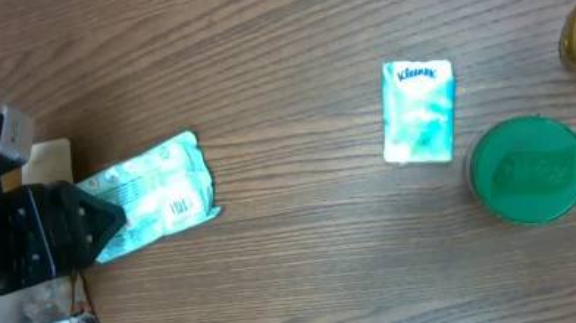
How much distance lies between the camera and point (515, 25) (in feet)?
1.153

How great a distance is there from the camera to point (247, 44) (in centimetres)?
41.3

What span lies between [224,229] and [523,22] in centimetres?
29.4

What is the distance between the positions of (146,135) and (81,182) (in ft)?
0.238

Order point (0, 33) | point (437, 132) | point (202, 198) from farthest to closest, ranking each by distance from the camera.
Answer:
1. point (0, 33)
2. point (202, 198)
3. point (437, 132)

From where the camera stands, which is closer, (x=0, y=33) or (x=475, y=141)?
(x=475, y=141)

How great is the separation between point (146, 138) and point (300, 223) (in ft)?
0.531

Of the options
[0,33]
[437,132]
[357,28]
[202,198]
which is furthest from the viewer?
[0,33]

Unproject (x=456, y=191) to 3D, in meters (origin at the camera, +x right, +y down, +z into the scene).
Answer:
(0.132, 0.024, 0.365)

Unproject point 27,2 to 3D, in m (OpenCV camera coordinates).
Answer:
(-0.247, -0.151, 0.477)

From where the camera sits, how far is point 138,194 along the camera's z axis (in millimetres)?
424

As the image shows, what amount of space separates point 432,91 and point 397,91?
26 millimetres

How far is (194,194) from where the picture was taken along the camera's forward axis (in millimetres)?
414

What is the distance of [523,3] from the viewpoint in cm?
34.9

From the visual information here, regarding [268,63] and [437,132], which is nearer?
[437,132]

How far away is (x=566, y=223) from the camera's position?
13.45 inches

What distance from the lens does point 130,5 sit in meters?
0.445

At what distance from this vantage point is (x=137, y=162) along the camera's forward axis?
16.85 inches

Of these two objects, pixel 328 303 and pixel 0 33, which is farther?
pixel 0 33

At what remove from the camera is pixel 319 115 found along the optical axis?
0.396m

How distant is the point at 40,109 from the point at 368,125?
31.5cm

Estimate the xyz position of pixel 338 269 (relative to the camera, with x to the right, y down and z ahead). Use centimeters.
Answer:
(4.3, 9.0, 39.3)

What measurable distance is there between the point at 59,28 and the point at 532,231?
0.453 m
